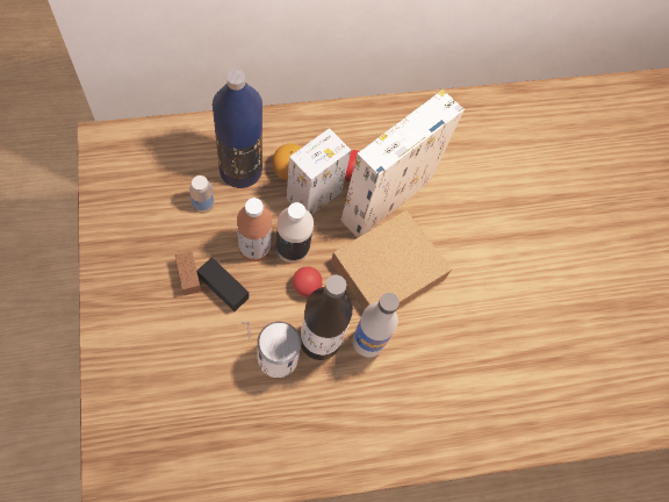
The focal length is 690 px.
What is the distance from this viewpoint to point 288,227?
1222mm

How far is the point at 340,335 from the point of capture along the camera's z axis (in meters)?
1.15

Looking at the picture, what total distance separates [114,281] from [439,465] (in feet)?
2.21

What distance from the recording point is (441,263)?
1.31 m

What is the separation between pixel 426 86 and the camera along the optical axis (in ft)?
5.92

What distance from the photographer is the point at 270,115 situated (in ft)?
4.80

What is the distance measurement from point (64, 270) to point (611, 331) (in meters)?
1.52

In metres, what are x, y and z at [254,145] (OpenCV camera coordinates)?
(-0.146, -0.193, 1.264)

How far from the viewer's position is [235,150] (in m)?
1.25

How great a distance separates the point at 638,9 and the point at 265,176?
3.220 ft

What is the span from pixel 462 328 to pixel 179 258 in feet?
1.79

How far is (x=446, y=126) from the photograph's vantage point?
1.20 metres

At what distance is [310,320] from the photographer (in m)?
1.10

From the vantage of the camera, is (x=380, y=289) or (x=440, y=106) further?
(x=380, y=289)

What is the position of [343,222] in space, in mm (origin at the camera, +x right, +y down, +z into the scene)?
(17, -57, 1380)

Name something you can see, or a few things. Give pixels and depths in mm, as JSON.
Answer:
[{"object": "bottle", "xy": [238, 131], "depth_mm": 1196}, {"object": "box", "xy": [317, 171], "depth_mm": 1230}]

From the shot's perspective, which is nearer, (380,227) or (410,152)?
(410,152)
